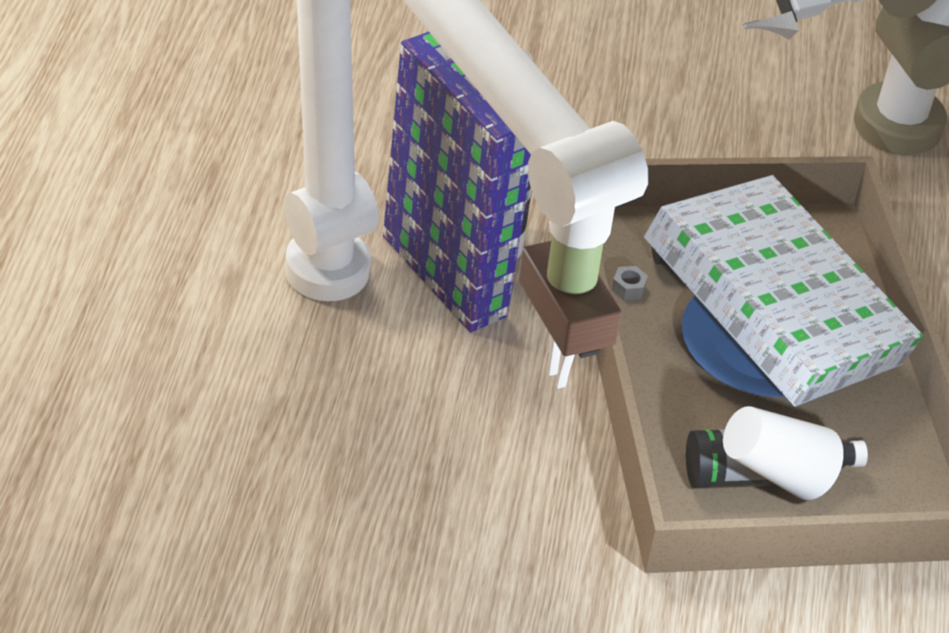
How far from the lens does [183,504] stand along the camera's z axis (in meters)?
2.449

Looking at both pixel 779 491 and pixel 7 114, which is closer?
pixel 779 491

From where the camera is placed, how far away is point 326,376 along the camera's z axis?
260.5 cm

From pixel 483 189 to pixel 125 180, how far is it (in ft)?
1.752

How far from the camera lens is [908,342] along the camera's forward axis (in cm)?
261.7

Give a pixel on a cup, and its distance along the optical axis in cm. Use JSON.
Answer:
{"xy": [785, 451], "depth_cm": 240.0}

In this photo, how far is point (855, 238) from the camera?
9.383 ft

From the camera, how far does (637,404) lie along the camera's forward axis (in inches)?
103.05

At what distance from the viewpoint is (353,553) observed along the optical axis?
7.954ft

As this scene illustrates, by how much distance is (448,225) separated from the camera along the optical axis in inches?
103.25

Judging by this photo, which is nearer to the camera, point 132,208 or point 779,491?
point 779,491

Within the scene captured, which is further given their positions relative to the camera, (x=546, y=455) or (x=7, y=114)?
(x=7, y=114)

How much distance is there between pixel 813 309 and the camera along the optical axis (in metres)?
2.587

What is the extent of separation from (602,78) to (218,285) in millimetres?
667

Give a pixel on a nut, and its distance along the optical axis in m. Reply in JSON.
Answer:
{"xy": [632, 277], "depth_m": 2.756}

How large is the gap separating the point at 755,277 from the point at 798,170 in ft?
1.027

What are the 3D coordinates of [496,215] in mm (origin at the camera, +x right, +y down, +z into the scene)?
(25, -116, 2549)

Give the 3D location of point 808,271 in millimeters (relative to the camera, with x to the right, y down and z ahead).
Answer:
(397, -53, 2635)

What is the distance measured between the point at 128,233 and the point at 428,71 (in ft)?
1.528
